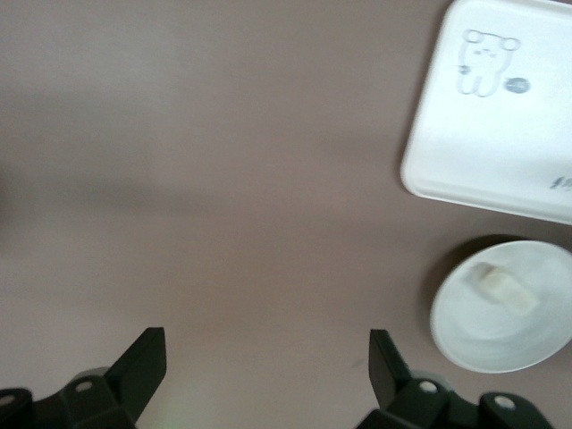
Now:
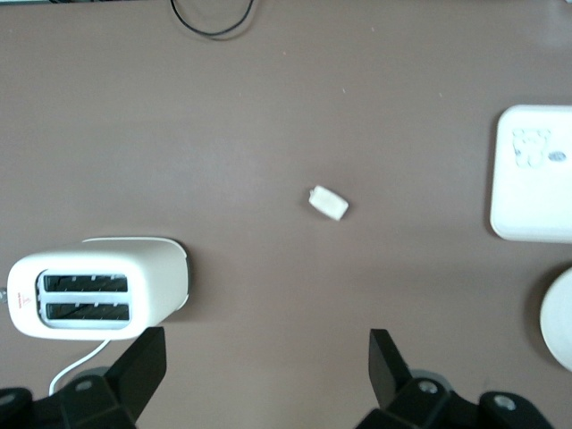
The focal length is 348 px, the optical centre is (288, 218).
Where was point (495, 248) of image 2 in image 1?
[402, 205]
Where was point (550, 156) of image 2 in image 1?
[508, 84]
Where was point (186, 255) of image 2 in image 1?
out of view
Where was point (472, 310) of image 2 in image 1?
[356, 281]
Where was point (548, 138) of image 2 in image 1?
[513, 53]
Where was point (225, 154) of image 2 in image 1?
out of view
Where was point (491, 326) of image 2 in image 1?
[375, 302]
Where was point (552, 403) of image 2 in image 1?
hidden
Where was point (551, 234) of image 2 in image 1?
[478, 197]
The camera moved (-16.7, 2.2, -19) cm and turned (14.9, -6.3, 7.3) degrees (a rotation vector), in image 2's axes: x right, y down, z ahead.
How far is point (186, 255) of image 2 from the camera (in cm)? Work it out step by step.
Same point in image 1: out of view, so can't triangulate
Estimated depth ~ 64.0 cm
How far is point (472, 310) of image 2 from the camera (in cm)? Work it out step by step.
Same point in image 1: (356, 281)
Lens distortion: small
Corrected for the turn = (356, 281) rotated by (-14.9, 6.3, -7.3) degrees = (419, 372)
Parallax in y = 372 - 310 = 62 px
Pixels from centre = 372 - 218 = 154 px
Depth = (focal length * move down - pixels from centre * move ahead) / parallax = (348 * 2.2 - 154 * (-19)) / 62 = (765.6 - (-2926)) / 62 = 3691.6 / 62 = 59.5 cm
